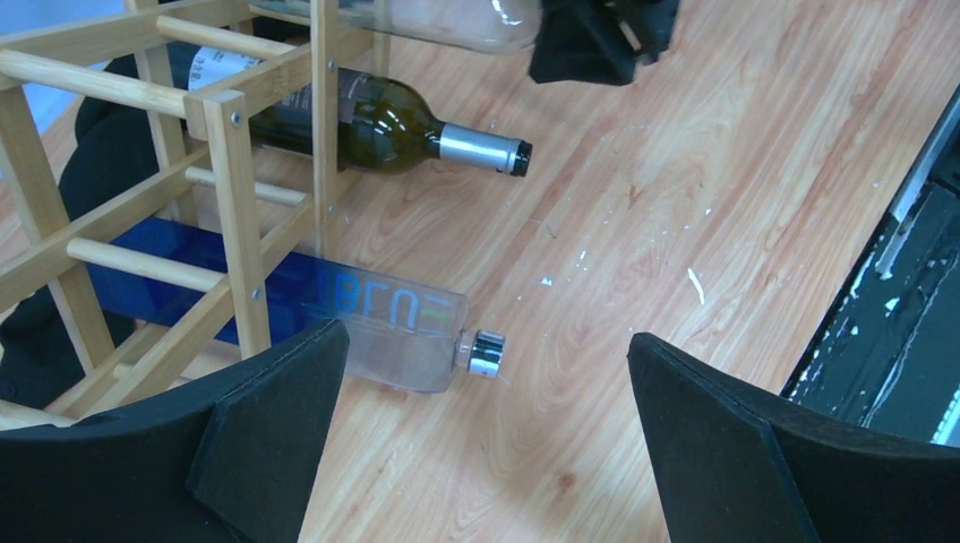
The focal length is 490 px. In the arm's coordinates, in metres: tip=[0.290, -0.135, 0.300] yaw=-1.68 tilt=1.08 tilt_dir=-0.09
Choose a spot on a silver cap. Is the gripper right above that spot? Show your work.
Silver cap: at (488, 339)
Where the gripper would land: (497, 361)
Offset right in the picture ~ -0.007 m
Offset up in the picture ~ 0.014 m
Picture right, in the arm's axes = (cos(yaw), sin(yaw)) = (cos(-1.68), sin(-1.68)) = (-0.109, -0.994)
Picture up, in the arm's axes = (-sin(yaw), cos(yaw)) = (0.994, -0.109)
Move = offset right * picture right + offset up * picture up = -0.007 * (-0.109, -0.994) + 0.014 * (0.994, -0.109) = (0.015, 0.005) m
New position = tip + move = (0.290, -0.135) + (0.015, 0.005) = (0.305, -0.130) m
Distance to move = sqrt(0.015**2 + 0.005**2) = 0.016 m
Lined up (within 0.02 m)? 0.016 < 0.02, so yes
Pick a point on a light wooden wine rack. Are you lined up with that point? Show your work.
Light wooden wine rack: at (48, 55)
Where the gripper would land: (497, 361)
Offset right in the picture ~ -0.226 m
Offset up in the picture ~ 0.142 m
Picture right, in the arm's axes = (cos(yaw), sin(yaw)) = (cos(-1.68), sin(-1.68)) = (-0.109, -0.994)
Picture up, in the arm's axes = (-sin(yaw), cos(yaw)) = (0.994, -0.109)
Move = offset right * picture right + offset up * picture up = -0.226 * (-0.109, -0.994) + 0.142 * (0.994, -0.109) = (0.166, 0.209) m
New position = tip + move = (0.290, -0.135) + (0.166, 0.209) = (0.456, 0.074) m
Distance to move = sqrt(0.166**2 + 0.209**2) = 0.267 m
Lined up (within 0.02 m)? 0.267 >= 0.02, so no
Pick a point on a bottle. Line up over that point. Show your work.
Bottle: at (391, 135)
Where the gripper would land: (497, 361)
Offset right in the picture ~ -0.080 m
Offset up in the picture ~ 0.162 m
Picture right, in the arm's axes = (cos(yaw), sin(yaw)) = (cos(-1.68), sin(-1.68)) = (-0.109, -0.994)
Picture up, in the arm's axes = (-sin(yaw), cos(yaw)) = (0.994, -0.109)
Move = offset right * picture right + offset up * picture up = -0.080 * (-0.109, -0.994) + 0.162 * (0.994, -0.109) = (0.170, 0.062) m
New position = tip + move = (0.290, -0.135) + (0.170, 0.062) = (0.460, -0.073) m
Distance to move = sqrt(0.170**2 + 0.062**2) = 0.181 m
Lined up before the move (within 0.02 m)? 0.181 >= 0.02, so no
